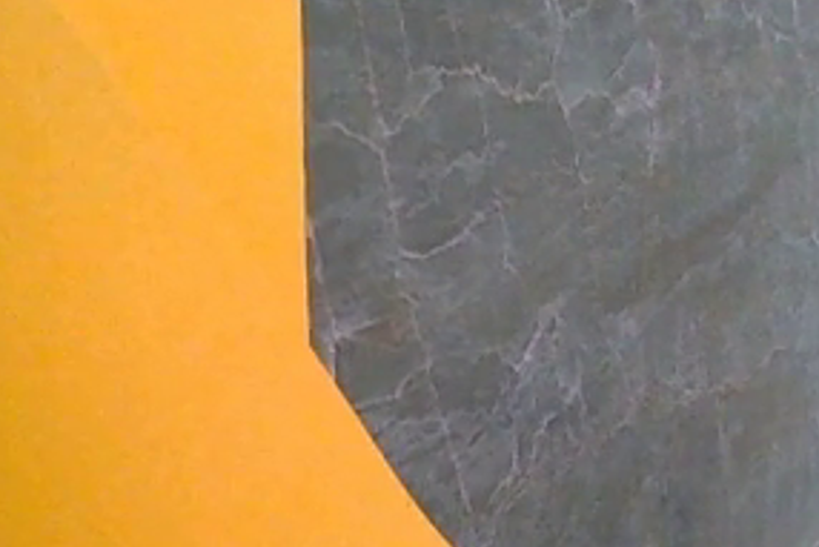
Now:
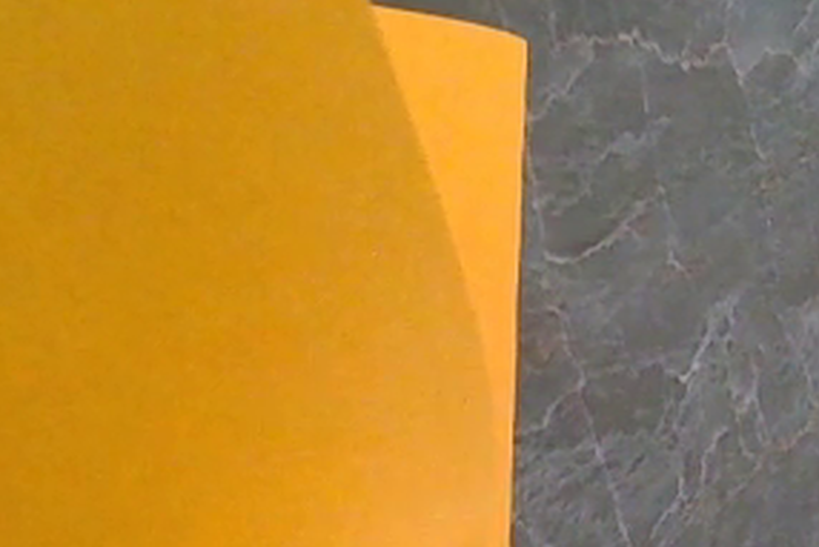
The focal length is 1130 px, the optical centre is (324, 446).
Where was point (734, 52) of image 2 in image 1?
[560, 91]
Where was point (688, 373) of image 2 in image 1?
[521, 363]
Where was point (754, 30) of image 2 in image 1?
[577, 73]
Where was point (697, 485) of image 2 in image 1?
[528, 462]
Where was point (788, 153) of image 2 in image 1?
[607, 181]
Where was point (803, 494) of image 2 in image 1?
[621, 479]
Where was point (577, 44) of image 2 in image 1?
[427, 73]
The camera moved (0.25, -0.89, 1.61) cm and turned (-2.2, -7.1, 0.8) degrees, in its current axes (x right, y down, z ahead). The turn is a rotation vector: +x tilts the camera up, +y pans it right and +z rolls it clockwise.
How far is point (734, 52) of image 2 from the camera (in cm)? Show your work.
Match in image 1: (560, 91)
Lens distortion: small
With the camera's turn undone = (560, 91) rotated by (2.2, 7.1, -0.8) degrees = (709, 25)
Parallax in y = 25 - 52 = -27 px
Pixels from centre = 25 - 446 = -421 px
Depth = (focal length · move down - pixels from centre · move ahead) / parallax = (1130 · (-0.89) - (-421) · 1.61) / (-27) = (-1005.7 - (-677.81)) / (-27) = -327.89 / (-27) = 12.1 cm
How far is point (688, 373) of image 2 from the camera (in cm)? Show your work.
Match in image 1: (521, 363)
Lens distortion: small
With the camera's turn undone = (521, 363) rotated by (2.2, 7.1, -0.8) degrees = (669, 312)
Parallax in y = 312 - 373 = -61 px
Pixels from centre = 312 - 446 = -134 px
Depth = (focal length · move down - pixels from centre · move ahead) / parallax = (1130 · (-0.89) - (-134) · 1.61) / (-61) = (-1005.7 - (-215.74)) / (-61) = -789.96 / (-61) = 13.0 cm
